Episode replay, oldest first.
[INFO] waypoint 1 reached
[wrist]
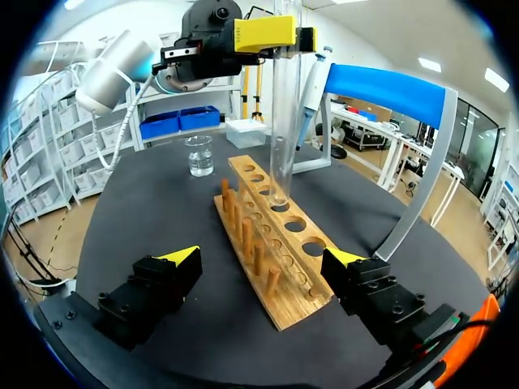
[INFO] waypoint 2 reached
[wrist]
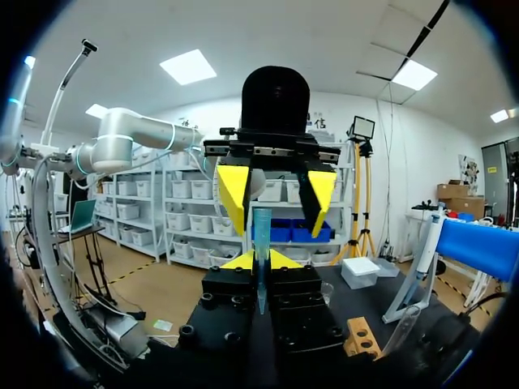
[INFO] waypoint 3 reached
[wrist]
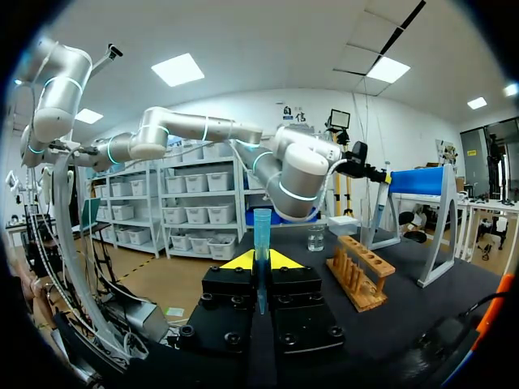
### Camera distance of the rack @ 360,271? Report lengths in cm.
roughly 25.9 centimetres

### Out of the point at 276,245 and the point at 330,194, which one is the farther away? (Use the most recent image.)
the point at 330,194

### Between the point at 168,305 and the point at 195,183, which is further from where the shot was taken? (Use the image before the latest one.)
the point at 195,183

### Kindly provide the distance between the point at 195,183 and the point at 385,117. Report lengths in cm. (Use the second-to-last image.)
roughly 306.0 centimetres

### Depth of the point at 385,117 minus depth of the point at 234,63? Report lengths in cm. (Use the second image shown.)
roughly 37.1 centimetres

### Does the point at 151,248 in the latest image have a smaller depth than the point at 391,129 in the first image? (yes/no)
no

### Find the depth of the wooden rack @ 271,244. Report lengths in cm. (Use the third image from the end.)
roughly 22.0 centimetres

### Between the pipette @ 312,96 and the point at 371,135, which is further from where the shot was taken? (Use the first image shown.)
the point at 371,135

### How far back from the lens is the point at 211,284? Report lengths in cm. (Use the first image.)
roughly 18.0 centimetres

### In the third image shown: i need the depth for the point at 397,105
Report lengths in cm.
roughly 240.9 centimetres

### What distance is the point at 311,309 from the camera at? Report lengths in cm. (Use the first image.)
roughly 14.5 centimetres

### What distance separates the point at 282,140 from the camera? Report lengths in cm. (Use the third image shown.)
roughly 44.6 centimetres

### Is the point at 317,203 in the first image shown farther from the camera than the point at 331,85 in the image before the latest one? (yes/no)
no

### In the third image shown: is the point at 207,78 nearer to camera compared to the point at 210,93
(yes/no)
yes

